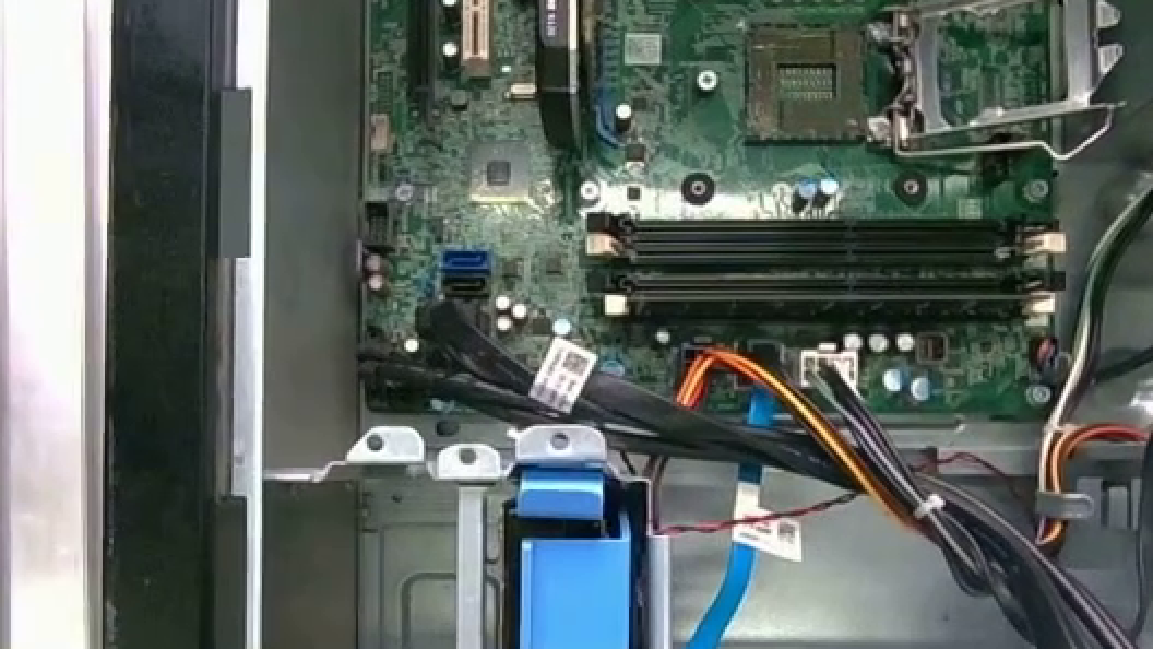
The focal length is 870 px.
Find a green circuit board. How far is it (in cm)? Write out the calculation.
Location: (464, 171)
Edges: (367, 154), (1051, 164)
Span in the image = sqrt((1051 - 367)^2 + (164 - 154)^2) = 684 px
Actual span: about 24.4 cm
Distance = focal length * actual span / span in the image = 870 * 24.4 / 684 = 31.0 cm
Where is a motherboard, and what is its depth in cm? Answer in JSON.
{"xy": [634, 149], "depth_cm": 31.1}
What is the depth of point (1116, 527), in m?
0.258
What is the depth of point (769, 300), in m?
0.290
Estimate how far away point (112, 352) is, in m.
0.156
